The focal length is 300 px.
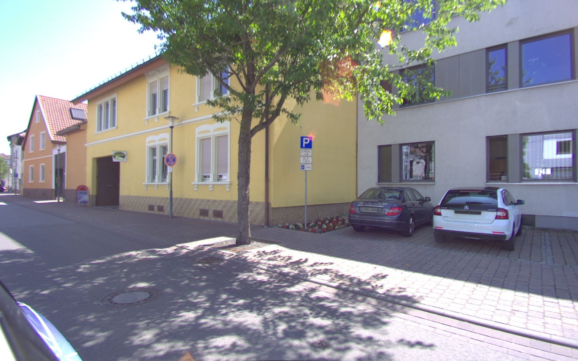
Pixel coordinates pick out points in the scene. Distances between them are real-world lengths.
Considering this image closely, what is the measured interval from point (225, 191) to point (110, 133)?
11.5m

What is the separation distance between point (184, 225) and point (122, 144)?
32.4ft

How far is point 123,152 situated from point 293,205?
11.6 m

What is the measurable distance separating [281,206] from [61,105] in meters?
32.0

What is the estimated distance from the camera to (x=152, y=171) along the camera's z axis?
16.0 meters

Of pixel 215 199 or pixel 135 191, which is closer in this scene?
pixel 215 199

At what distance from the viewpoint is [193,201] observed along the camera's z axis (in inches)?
513

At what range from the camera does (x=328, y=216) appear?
1272cm

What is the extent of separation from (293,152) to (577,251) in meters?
7.91

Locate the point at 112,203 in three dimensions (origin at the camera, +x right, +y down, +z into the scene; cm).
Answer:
(-1243, 168, 2167)

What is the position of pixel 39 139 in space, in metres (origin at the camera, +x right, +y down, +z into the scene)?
(-24.38, -3.89, 29.92)

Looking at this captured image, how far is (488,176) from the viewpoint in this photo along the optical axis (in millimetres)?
11234

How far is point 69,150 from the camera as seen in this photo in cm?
2352

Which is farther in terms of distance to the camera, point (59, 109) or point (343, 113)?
point (59, 109)

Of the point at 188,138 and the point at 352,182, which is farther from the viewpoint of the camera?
the point at 352,182

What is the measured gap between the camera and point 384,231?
9384 millimetres

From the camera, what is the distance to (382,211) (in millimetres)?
8254

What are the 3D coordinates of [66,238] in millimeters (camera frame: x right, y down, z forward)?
(-6033, 1586, 8327)

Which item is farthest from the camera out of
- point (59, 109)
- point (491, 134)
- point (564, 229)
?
point (59, 109)

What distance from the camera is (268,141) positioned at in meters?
10.4

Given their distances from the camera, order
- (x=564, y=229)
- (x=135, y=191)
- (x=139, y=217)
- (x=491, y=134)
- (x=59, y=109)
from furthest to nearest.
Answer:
(x=59, y=109) > (x=135, y=191) > (x=139, y=217) > (x=491, y=134) > (x=564, y=229)

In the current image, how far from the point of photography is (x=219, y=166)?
40.3 ft

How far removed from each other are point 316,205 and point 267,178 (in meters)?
2.88
